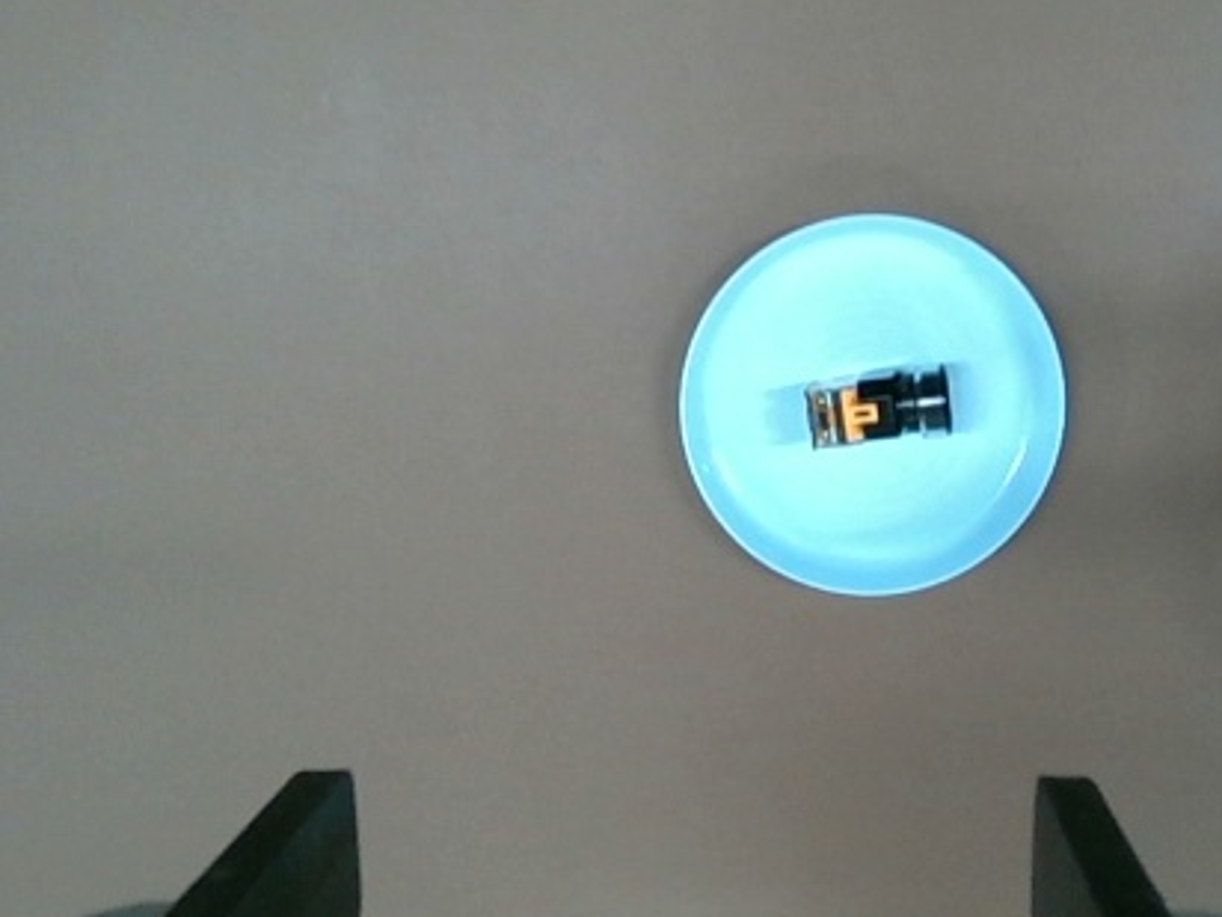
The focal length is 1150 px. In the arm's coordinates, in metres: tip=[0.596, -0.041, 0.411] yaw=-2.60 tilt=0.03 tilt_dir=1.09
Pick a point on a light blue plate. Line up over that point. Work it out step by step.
Light blue plate: at (790, 497)
Spot straight below the gripper: (771, 443)
Offset right in the picture ≈ 0.009 m
Offset up in the picture ≈ -0.028 m
Picture right, in the arm's axes = (cos(yaw), sin(yaw)) = (cos(-2.60), sin(-2.60)) = (-0.857, -0.516)
Picture up, in the arm's axes = (-sin(yaw), cos(yaw)) = (0.516, -0.857)
Move = offset right × picture right + offset up × picture up = 0.009 × (-0.857, -0.516) + (-0.028) × (0.516, -0.857) = (-0.022, 0.019) m
New position = tip + move = (0.596, -0.041) + (-0.022, 0.019) = (0.574, -0.022) m
Distance to move = √((-0.022)² + 0.019²) = 0.029 m
Lined up before moving (within 0.02 m)? 0.029 ≥ 0.02, so no
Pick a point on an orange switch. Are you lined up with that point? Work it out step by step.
Orange switch: at (879, 405)
Spot straight below the gripper: (771, 443)
Offset right in the picture ≈ 0.051 m
Offset up in the picture ≈ 0.022 m
Picture right, in the arm's axes = (cos(yaw), sin(yaw)) = (cos(-2.60), sin(-2.60)) = (-0.857, -0.516)
Picture up, in the arm's axes = (-sin(yaw), cos(yaw)) = (0.516, -0.857)
Move = offset right × picture right + offset up × picture up = 0.051 × (-0.857, -0.516) + 0.022 × (0.516, -0.857) = (-0.032, -0.045) m
New position = tip + move = (0.596, -0.041) + (-0.032, -0.045) = (0.564, -0.086) m
Distance to move = √((-0.032)² + (-0.045)²) = 0.055 m
Lined up (within 0.02 m)? 0.055 ≥ 0.02, so no
